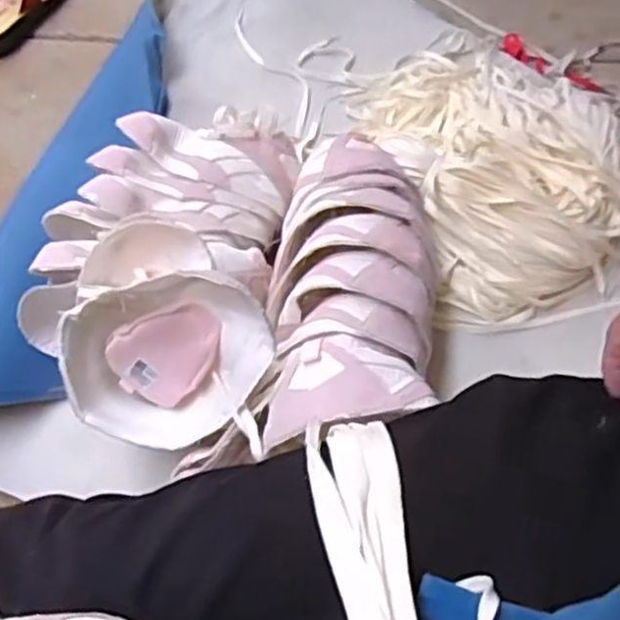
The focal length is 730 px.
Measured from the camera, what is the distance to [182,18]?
1066mm

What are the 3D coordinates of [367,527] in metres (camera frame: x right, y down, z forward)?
(0.029, 0.110, 0.368)

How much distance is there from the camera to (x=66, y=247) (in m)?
0.711

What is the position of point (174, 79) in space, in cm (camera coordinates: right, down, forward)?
(-18.0, -30.7, 97.9)

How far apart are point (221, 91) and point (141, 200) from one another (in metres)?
0.326

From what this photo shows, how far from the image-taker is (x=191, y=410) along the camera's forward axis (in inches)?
25.70

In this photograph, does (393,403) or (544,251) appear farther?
(544,251)

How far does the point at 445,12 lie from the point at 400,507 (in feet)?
3.181

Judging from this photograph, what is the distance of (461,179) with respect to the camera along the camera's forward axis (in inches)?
33.11

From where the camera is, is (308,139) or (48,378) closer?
(48,378)

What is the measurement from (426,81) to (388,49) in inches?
4.54

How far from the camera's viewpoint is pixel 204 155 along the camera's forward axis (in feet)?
2.521

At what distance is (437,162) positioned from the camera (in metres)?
0.847

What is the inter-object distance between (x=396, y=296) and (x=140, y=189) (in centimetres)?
27.3

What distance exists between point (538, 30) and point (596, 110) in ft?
0.829

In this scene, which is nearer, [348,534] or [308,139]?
[348,534]

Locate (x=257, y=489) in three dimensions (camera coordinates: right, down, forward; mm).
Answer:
(-31, 106, 429)

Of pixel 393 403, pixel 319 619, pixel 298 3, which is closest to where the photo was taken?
pixel 319 619

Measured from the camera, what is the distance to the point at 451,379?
0.791 m

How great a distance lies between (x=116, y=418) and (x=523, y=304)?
0.458 m

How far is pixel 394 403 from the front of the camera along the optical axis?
53.4cm

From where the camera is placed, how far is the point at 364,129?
97.4 centimetres

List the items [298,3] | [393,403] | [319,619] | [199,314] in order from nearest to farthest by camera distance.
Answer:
1. [319,619]
2. [393,403]
3. [199,314]
4. [298,3]
